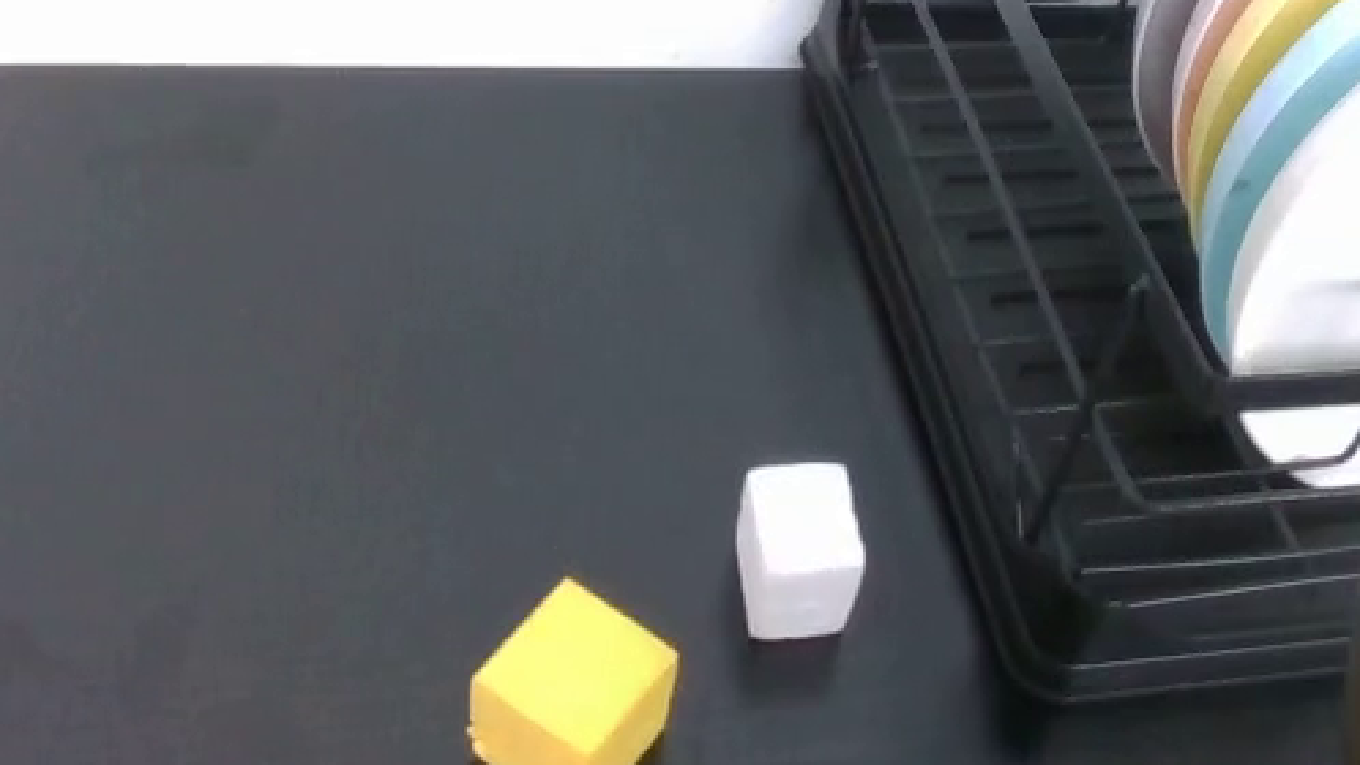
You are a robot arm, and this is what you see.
Operator: Scanning the image column by column from left to right, which do you reach first, the yellow cube @ column 569, row 703 or the white cube @ column 798, row 542?
Robot: the yellow cube
Operator: To tow the rack @ column 1145, row 555 further from the centre of the photo, which side of it should the rope be tied to, left or right?
Robot: right
Operator: Which way, right or left, would the yellow cube @ column 569, row 703 travel in the picture if someone kicked it straight at the white cube @ column 798, row 542?
Robot: right
Operator: Which way should the camera pan to push the rack @ column 1145, row 555 further from the centre of the view, right or left?
Robot: left
